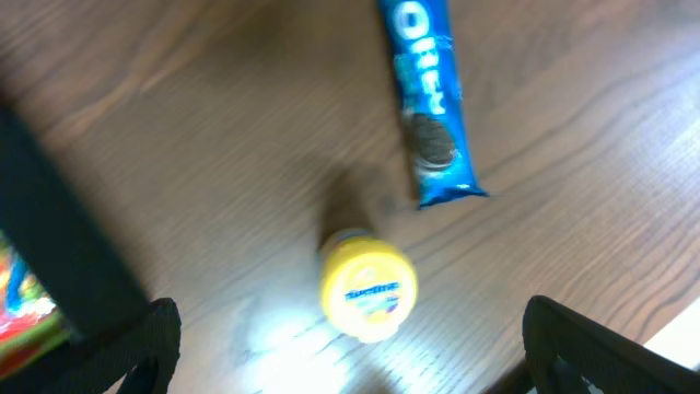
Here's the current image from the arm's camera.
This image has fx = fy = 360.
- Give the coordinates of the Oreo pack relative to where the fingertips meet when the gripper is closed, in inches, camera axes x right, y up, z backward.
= (2.0, 6.5, -6.4)
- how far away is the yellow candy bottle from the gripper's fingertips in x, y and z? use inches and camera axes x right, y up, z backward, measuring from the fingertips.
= (0.5, -0.5, -4.3)
